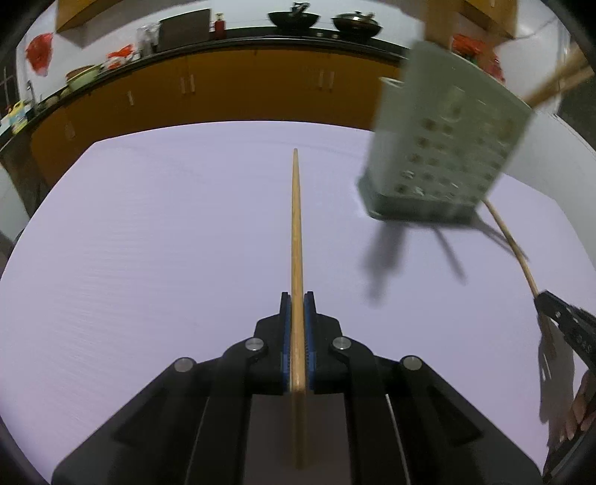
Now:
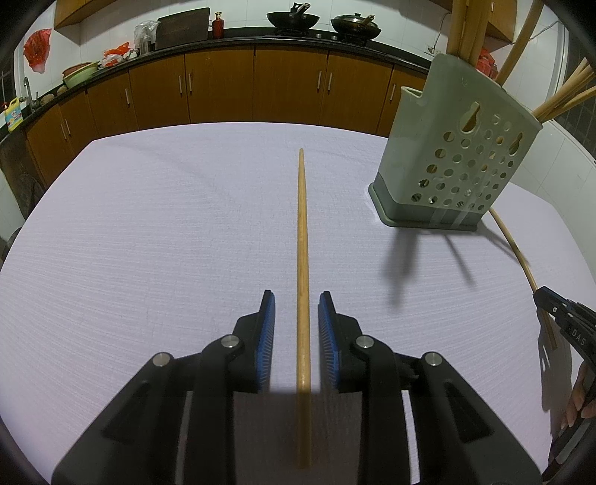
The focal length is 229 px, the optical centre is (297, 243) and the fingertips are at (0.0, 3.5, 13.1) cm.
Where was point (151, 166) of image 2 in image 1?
[148, 165]
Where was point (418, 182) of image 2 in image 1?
[402, 173]
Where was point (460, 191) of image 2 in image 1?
[448, 182]
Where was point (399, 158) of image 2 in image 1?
[383, 150]
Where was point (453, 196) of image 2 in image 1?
[441, 187]
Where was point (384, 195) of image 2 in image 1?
[371, 188]
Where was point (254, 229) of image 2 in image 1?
[250, 230]
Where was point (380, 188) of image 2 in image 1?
[368, 182]
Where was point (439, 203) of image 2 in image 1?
[427, 194]
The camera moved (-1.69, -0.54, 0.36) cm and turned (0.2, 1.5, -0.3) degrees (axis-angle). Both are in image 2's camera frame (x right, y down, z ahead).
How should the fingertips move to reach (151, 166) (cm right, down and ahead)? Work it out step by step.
Match in image 1: (148, 165)
Lens distortion: too large to triangulate
Estimated depth ≈ 21.2 cm
Right of the camera ≈ -16.6 cm
Down from the camera ≈ -8.8 cm
Offset = (right, down, depth) - fingertips = (-16.6, -8.8, 21.2) - (0.0, 3.5, 13.1) = (-16.6, -12.3, 8.1) cm
Is that point where the fingertips would close? no
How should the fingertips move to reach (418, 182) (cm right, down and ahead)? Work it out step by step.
Match in image 1: (402, 173)
Lens distortion: too large to triangulate
Estimated depth ≈ 15.3 cm
Right of the camera ≈ 9.2 cm
Down from the camera ≈ -4.7 cm
Offset = (right, down, depth) - fingertips = (9.2, -4.7, 15.3) - (0.0, 3.5, 13.1) = (9.2, -8.2, 2.2) cm
Is that point where the fingertips would close? no
